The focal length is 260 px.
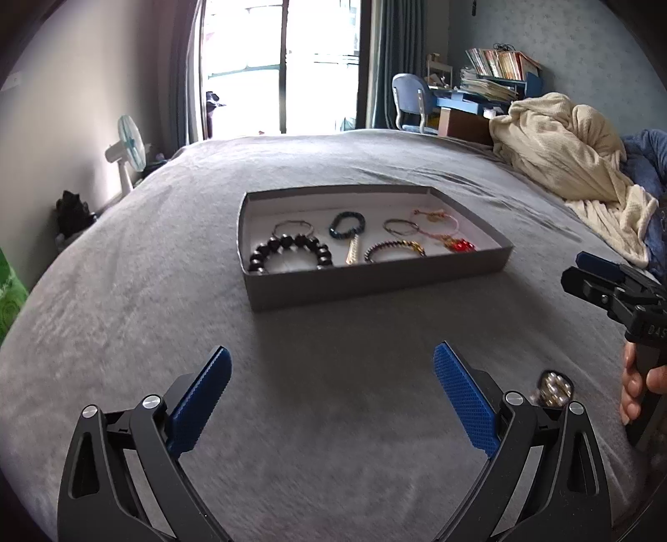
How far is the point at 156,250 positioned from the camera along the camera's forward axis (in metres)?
0.258

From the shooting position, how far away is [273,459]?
4.12 inches

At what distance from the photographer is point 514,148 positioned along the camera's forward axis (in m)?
0.856

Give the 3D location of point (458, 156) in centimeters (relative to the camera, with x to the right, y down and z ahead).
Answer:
(50.2, -48.1, 86.8)

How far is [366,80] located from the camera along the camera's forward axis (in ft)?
6.599

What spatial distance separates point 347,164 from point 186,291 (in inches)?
19.73

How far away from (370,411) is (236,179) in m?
0.488

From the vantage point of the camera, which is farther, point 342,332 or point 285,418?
point 342,332

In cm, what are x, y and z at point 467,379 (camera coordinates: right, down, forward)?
(5.0, 3.8, 8.0)

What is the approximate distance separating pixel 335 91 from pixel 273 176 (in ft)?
7.894

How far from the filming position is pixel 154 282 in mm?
212

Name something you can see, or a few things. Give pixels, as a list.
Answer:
- teal bracelet (346, 224)
- cream blanket (563, 150)
- dark bead bracelet (289, 252)

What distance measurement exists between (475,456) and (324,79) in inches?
114.26

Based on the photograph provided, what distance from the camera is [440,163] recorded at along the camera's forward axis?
699 mm

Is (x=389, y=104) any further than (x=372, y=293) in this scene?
Yes

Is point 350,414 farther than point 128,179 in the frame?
No

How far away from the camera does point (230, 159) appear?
62.4cm

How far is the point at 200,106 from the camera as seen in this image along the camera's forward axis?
188.6cm
